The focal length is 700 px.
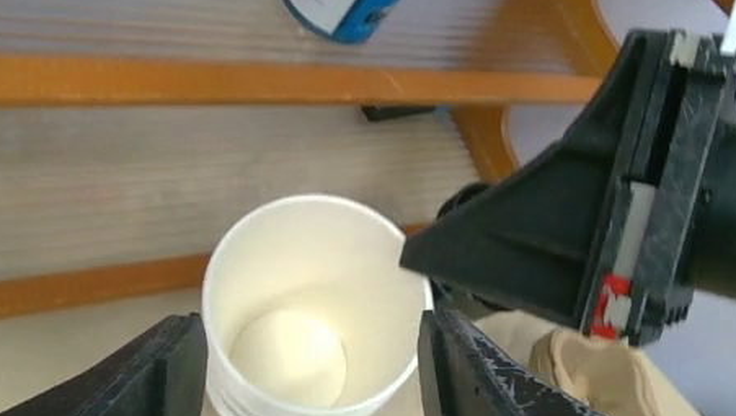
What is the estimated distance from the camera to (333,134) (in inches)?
22.86

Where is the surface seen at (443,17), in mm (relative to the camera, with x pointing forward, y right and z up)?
(475, 50, 129)

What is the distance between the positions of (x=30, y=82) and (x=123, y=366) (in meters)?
0.213

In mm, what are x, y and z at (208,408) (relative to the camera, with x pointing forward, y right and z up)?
(420, -97, -121)

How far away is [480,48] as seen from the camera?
483 millimetres

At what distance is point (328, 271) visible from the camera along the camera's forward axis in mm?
308

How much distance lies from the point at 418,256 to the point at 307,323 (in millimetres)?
73

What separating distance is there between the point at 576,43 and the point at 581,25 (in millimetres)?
16

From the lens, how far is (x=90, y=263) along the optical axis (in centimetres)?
42.1

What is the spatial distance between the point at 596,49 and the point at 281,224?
1.235 feet

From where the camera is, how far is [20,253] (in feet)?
1.314

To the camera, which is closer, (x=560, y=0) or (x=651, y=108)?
(x=651, y=108)

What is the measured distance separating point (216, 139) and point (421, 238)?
28.1 centimetres

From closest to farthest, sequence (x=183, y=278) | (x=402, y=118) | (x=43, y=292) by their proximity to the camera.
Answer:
1. (x=43, y=292)
2. (x=183, y=278)
3. (x=402, y=118)

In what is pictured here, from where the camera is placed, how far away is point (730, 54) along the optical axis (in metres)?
0.198

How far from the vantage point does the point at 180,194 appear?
47.8 cm

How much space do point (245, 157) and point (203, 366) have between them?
38.5 cm

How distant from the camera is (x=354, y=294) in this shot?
306 millimetres

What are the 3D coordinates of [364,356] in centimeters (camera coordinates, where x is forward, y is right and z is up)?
(30.5, -0.2, -6.5)

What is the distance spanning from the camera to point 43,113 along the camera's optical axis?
1.470 ft

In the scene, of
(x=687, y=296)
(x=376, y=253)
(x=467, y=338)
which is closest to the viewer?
(x=467, y=338)

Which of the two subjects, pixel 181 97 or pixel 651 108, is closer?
pixel 651 108

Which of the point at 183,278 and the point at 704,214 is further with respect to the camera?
the point at 183,278
